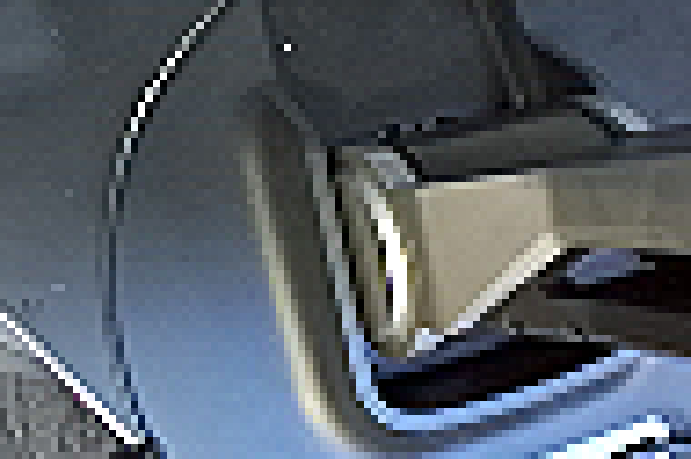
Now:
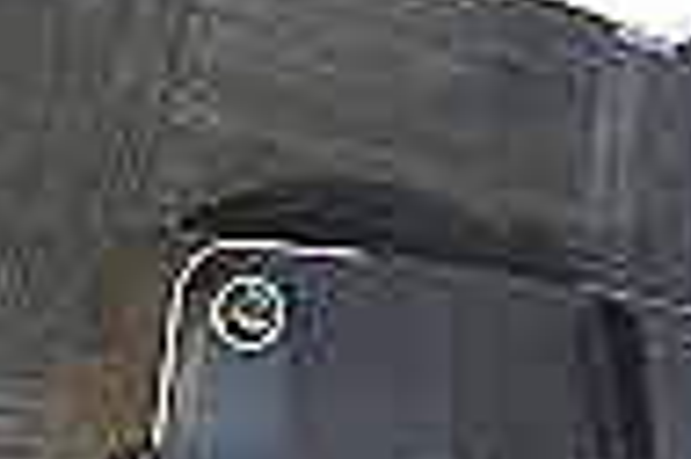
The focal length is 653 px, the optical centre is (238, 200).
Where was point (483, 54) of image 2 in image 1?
out of view
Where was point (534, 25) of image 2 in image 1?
out of view
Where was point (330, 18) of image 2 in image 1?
out of view
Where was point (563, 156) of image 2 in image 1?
out of view
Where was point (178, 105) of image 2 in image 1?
out of view
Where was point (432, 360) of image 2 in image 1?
out of view
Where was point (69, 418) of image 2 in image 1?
out of view
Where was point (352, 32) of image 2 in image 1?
out of view
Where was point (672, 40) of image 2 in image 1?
out of view
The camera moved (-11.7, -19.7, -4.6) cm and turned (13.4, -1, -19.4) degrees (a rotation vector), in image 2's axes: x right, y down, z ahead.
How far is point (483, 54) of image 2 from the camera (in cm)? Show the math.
Match in image 1: out of view, so can't triangulate
Depth by eye ≈ 88.1 cm
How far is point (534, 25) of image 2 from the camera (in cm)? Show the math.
Match in image 1: out of view, so can't triangulate
Depth by eye ≈ 90.8 cm
